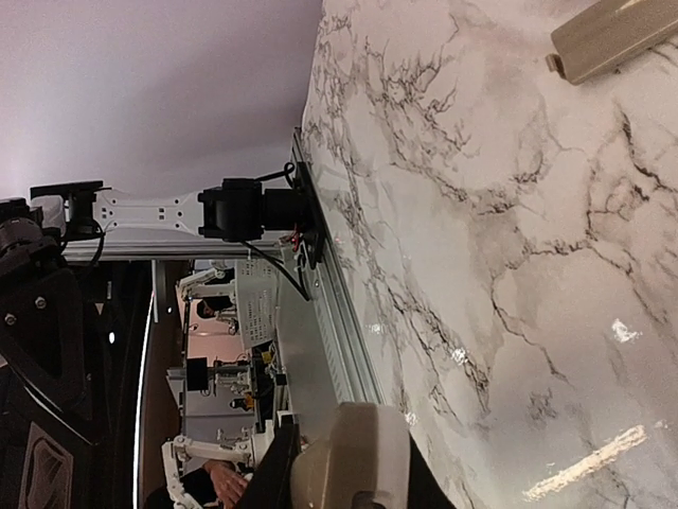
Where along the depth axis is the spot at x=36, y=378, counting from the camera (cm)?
13.0 cm, roughly.
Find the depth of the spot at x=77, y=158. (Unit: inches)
I'd say 23.5 in.
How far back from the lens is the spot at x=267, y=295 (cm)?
The depth is 93.7 cm.
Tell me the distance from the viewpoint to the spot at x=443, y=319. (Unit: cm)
Looks like 19.8 cm.
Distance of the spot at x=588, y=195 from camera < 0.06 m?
nope
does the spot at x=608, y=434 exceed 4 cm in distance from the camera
yep
